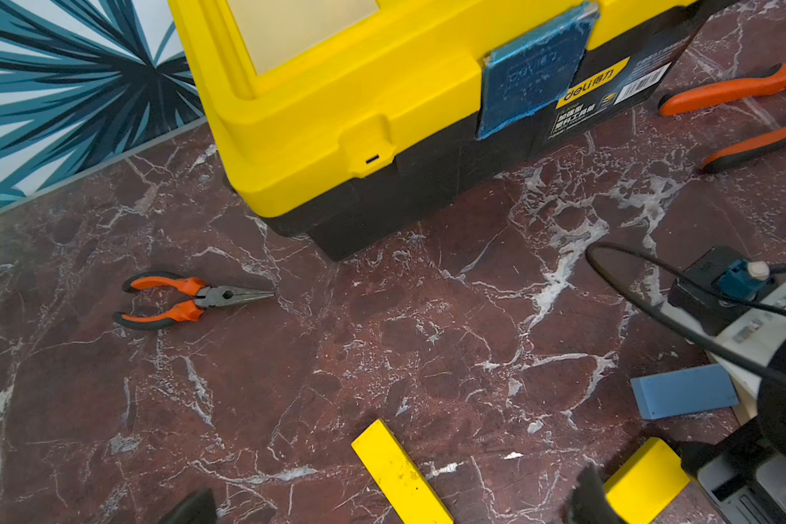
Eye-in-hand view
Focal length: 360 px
Is the gripper going to be short of the light-blue block located at (697,389) even after moving 6.6 centimetres in the direction it points?
Answer:
Yes.
For alignment with the light-blue block located at (697,389), what lateral step should the arm take? [centimeters] No need to be exact. Tell me briefly.
Answer:
For the light-blue block located at (697,389): 23 centimetres right.
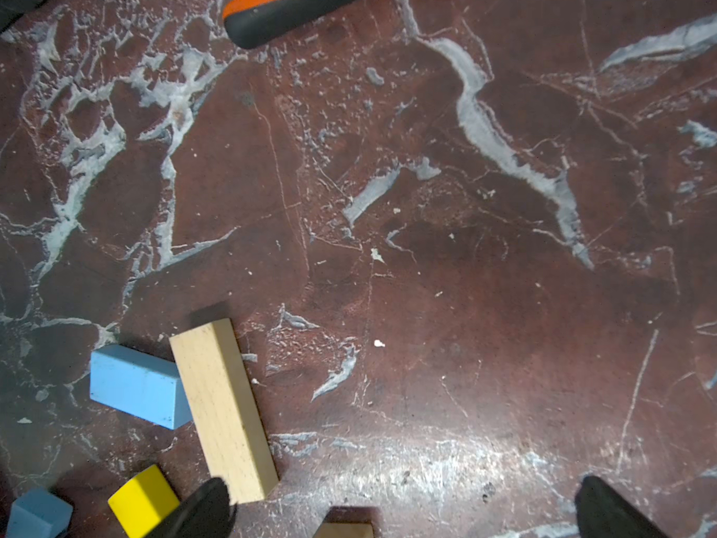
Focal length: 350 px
For alignment with the light-blue block located at (134,380), what lateral step should the arm take? [centimeters] No need to be exact. Tell me briefly.
Answer:
For the light-blue block located at (134,380): 15 centimetres left.
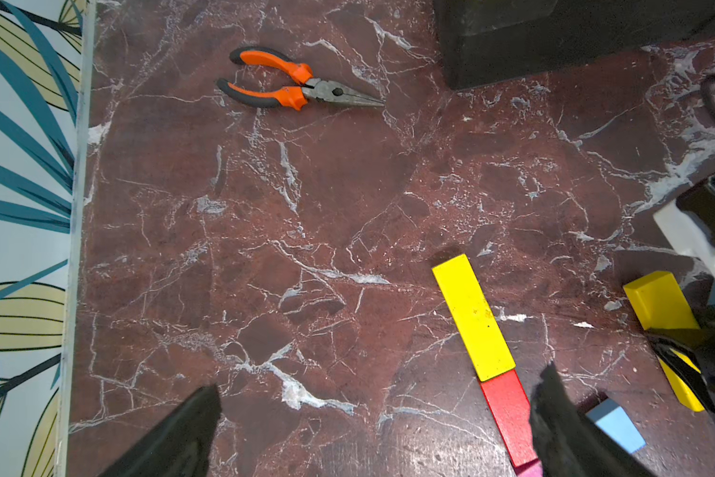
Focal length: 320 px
For alignment with the light-blue block located at (608,415), what lateral step should the arm take? [centimeters] No need to be exact. Tell me briefly.
Answer:
For the light-blue block located at (608,415): 18 centimetres right.
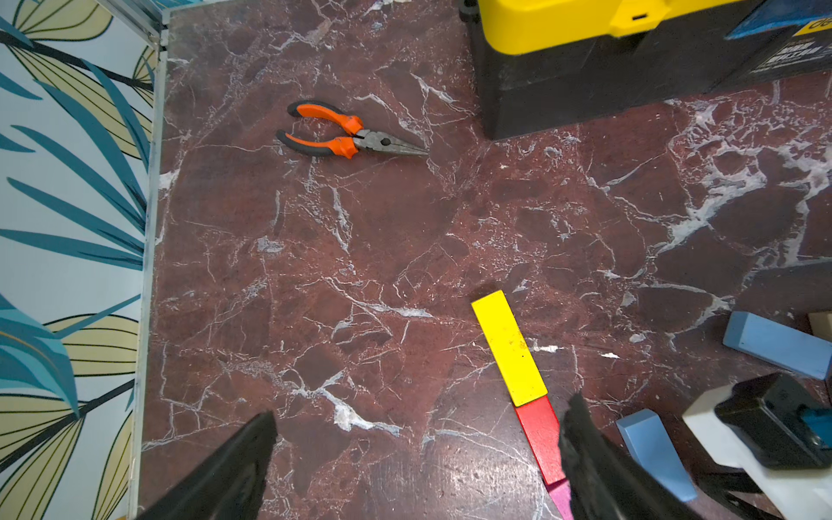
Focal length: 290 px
For alignment with the red block located at (535,414), what lateral step should the arm take? [centimeters] No need to be exact. Tell me briefly.
Answer:
For the red block located at (535,414): 10 centimetres right.
